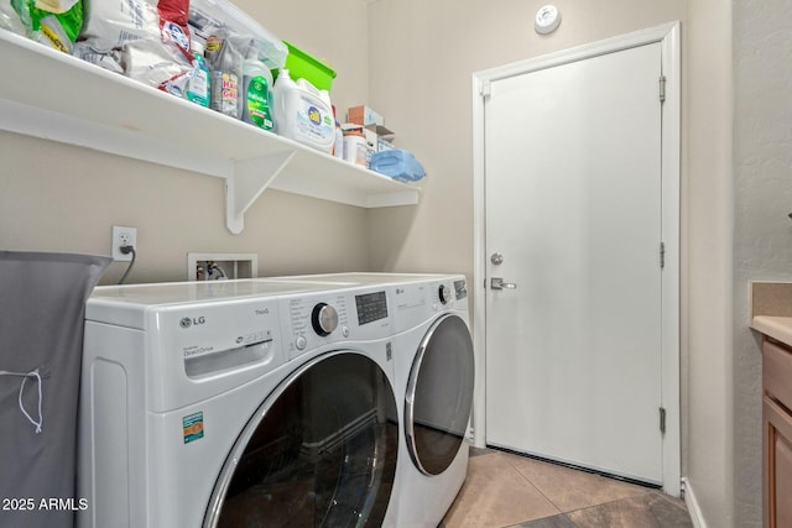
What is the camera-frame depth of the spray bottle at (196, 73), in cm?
110.4
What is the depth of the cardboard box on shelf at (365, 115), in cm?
210.0
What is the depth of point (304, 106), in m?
1.379
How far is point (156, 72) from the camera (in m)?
0.991
